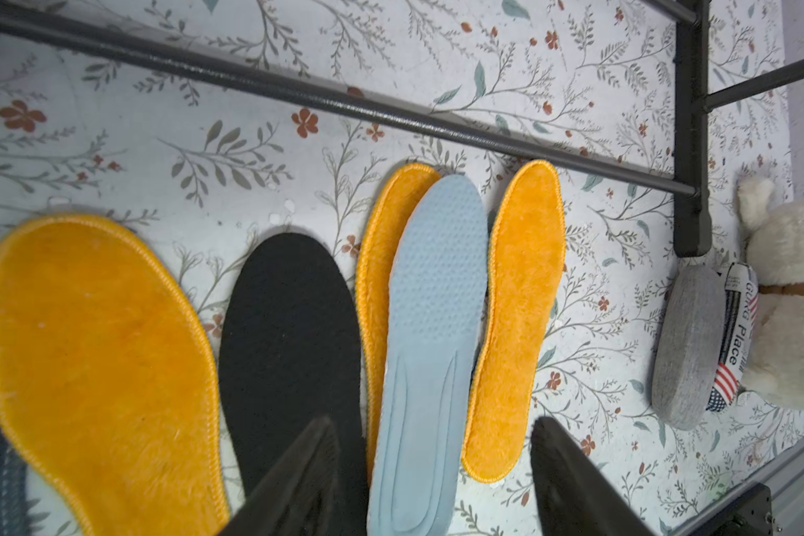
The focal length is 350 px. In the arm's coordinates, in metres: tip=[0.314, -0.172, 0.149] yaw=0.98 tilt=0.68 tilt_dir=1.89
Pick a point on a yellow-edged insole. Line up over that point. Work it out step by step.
Yellow-edged insole: pixel (412, 180)
Spot straight below the gripper: (346, 337)
Error right in the image ≈ 0.044 m
Error up in the image ≈ 0.097 m
Image right, in the arm's axes = (cos(yaw), sin(yaw)) = (cos(0.98), sin(0.98)) = (0.557, 0.830)
Image up, in the arm's axes = (-sin(yaw), cos(yaw)) = (-0.830, 0.557)
Move = error right × image right + error up × image up = 0.044 × (0.557, 0.830) + 0.097 × (-0.830, 0.557) = (-0.056, 0.091) m
New position = tip + move = (0.314, -0.172) + (-0.056, 0.091) = (0.258, -0.081) m
Distance to move = √((-0.056)² + 0.091²) = 0.107 m
Lined up before the move (within 0.02 m)? 0.107 ≥ 0.02, so no
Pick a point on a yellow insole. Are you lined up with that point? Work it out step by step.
Yellow insole: pixel (526, 258)
Spot straight below the gripper: (346, 337)
Error right in the image ≈ 0.142 m
Error up in the image ≈ 0.046 m
Image right, in the arm's axes = (cos(yaw), sin(yaw)) = (cos(0.98), sin(0.98)) = (0.557, 0.830)
Image up, in the arm's axes = (-sin(yaw), cos(yaw)) = (-0.830, 0.557)
Move = error right × image right + error up × image up = 0.142 × (0.557, 0.830) + 0.046 × (-0.830, 0.557) = (0.041, 0.143) m
New position = tip + move = (0.314, -0.172) + (0.041, 0.143) = (0.355, -0.029) m
Distance to move = √(0.041² + 0.143²) = 0.149 m
Lined up (within 0.02 m)? 0.149 ≥ 0.02, so no
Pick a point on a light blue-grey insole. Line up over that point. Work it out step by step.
Light blue-grey insole: pixel (440, 262)
Spot straight below the gripper: (346, 337)
Error right in the image ≈ 0.065 m
Error up in the image ≈ 0.043 m
Image right, in the arm's axes = (cos(yaw), sin(yaw)) = (cos(0.98), sin(0.98)) = (0.557, 0.830)
Image up, in the arm's axes = (-sin(yaw), cos(yaw)) = (-0.830, 0.557)
Move = error right × image right + error up × image up = 0.065 × (0.557, 0.830) + 0.043 × (-0.830, 0.557) = (0.001, 0.078) m
New position = tip + move = (0.314, -0.172) + (0.001, 0.078) = (0.315, -0.094) m
Distance to move = √(0.001² + 0.078²) = 0.078 m
Lined up before the move (within 0.02 m)? 0.078 ≥ 0.02, so no
